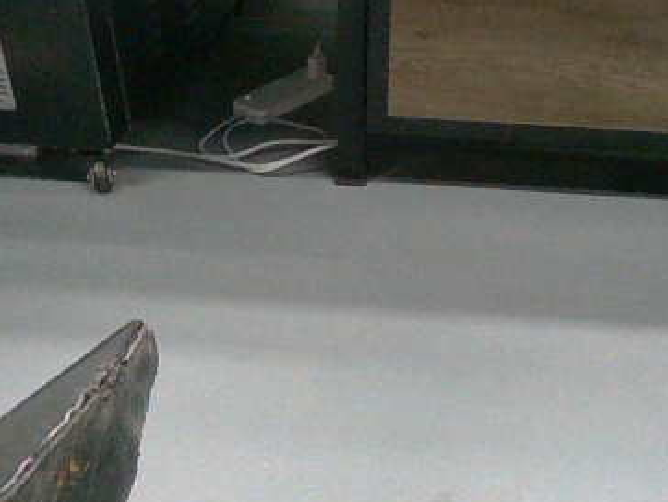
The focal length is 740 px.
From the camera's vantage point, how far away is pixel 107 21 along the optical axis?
3.469 feet

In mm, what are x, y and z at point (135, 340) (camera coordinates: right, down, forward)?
(-25, 11, 96)

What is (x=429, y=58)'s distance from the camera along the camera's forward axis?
3.173ft

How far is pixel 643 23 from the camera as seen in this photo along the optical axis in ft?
2.944

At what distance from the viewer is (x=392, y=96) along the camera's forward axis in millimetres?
1010

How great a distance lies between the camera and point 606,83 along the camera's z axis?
3.114 ft

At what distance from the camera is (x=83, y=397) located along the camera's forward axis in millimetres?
83

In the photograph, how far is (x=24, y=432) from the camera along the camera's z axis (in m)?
0.078

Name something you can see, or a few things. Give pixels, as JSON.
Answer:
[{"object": "floor", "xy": [384, 283]}]

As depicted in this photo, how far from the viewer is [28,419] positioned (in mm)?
80
